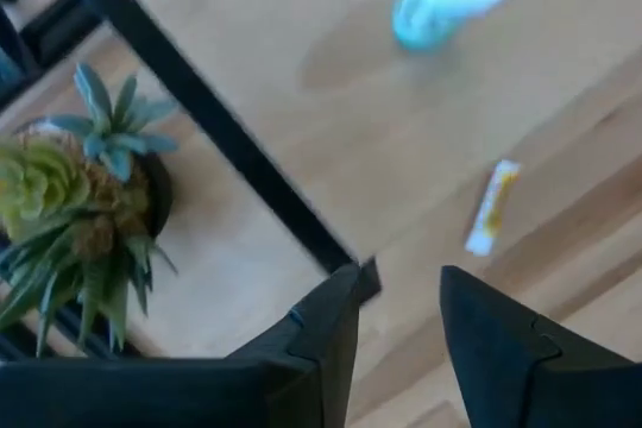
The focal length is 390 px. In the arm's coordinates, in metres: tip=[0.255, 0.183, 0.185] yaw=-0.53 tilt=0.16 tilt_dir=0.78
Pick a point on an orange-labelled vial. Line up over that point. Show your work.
Orange-labelled vial: pixel (492, 208)
Going straight down, the gripper lands at: (391, 240)
Gap right in the picture ≈ 0.095 m
Gap up in the picture ≈ -0.014 m, ignoring height (the point only appears above the landing spot because of the viewpoint)
Picture right, in the arm's axes = (cos(yaw), sin(yaw)) = (cos(-0.53), sin(-0.53)) = (0.863, -0.506)
Picture up, in the arm's axes = (-sin(yaw), cos(yaw)) = (0.506, 0.863)
Move = gap right × picture right + gap up × picture up = 0.095 × (0.863, -0.506) + (-0.014) × (0.506, 0.863) = (0.075, -0.060) m
Target = tip + move = (0.255, 0.183) + (0.075, -0.060) = (0.330, 0.123) m
Length of the move = √(0.075² + (-0.060)²) = 0.096 m
Already lined up (within 0.02 m)? 0.096 ≥ 0.02, so no
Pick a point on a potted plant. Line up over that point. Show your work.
Potted plant: pixel (71, 208)
Going straight down, the gripper lands at: (391, 240)
Gap right in the picture ≈ -0.169 m
Gap up in the picture ≈ 0.007 m
Picture right, in the arm's axes = (cos(yaw), sin(yaw)) = (cos(-0.53), sin(-0.53)) = (0.863, -0.506)
Picture up, in the arm's axes = (-sin(yaw), cos(yaw)) = (0.506, 0.863)
Move = gap right × picture right + gap up × picture up = -0.169 × (0.863, -0.506) + 0.007 × (0.506, 0.863) = (-0.142, 0.092) m
Target = tip + move = (0.255, 0.183) + (-0.142, 0.092) = (0.113, 0.275) m
Length of the move = √((-0.142)² + 0.092²) = 0.169 m
Already lined up (within 0.02 m)? 0.169 ≥ 0.02, so no
